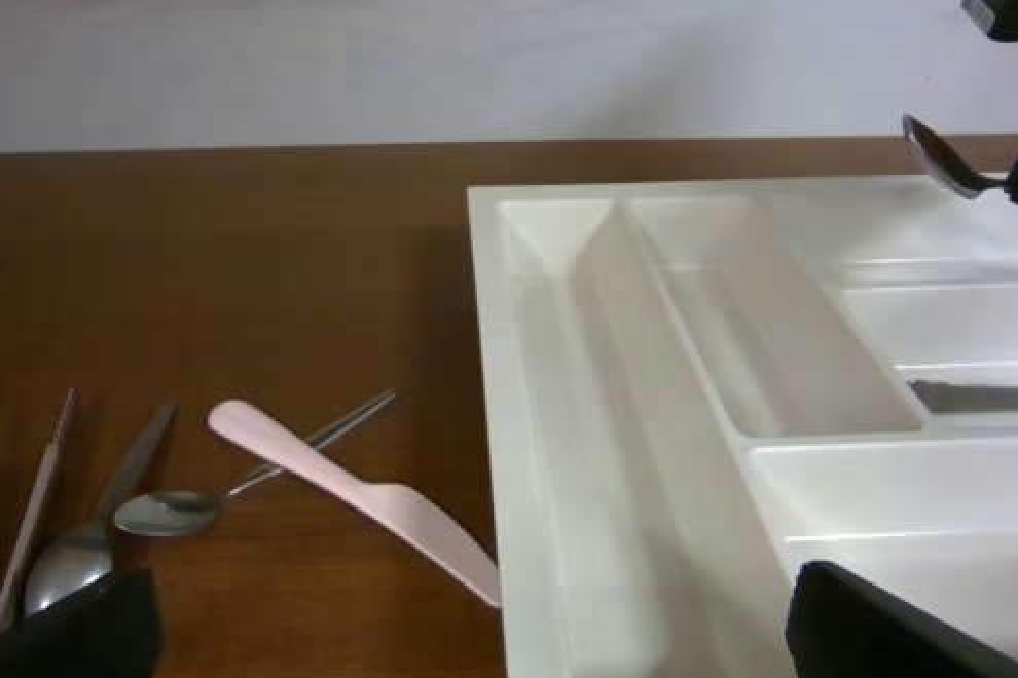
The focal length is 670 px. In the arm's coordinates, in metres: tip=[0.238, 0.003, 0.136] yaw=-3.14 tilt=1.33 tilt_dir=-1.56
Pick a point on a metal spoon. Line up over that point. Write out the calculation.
Metal spoon: pixel (163, 514)
Where the gripper would land: below the picture
Error right in the picture: about -0.133 m
Error up in the picture: about 0.121 m
Picture right, in the arm's axes = (cos(yaw), sin(yaw)) = (cos(-3.14), sin(-3.14)) = (-1.000, -0.002)
Picture up, in the arm's axes = (-sin(yaw), cos(yaw)) = (0.002, -1.000)
Move = error right * picture right + error up * picture up = -0.133 * (-1.000, -0.002) + 0.121 * (0.002, -1.000) = (0.133, -0.121) m
Target = tip + move = (0.238, 0.003) + (0.133, -0.121) = (0.371, -0.118) m
Distance to move = sqrt(0.133^2 + (-0.121)^2) = 0.180 m
Lined up to begin with (within 0.02 m)? 0.180 >= 0.02, so no
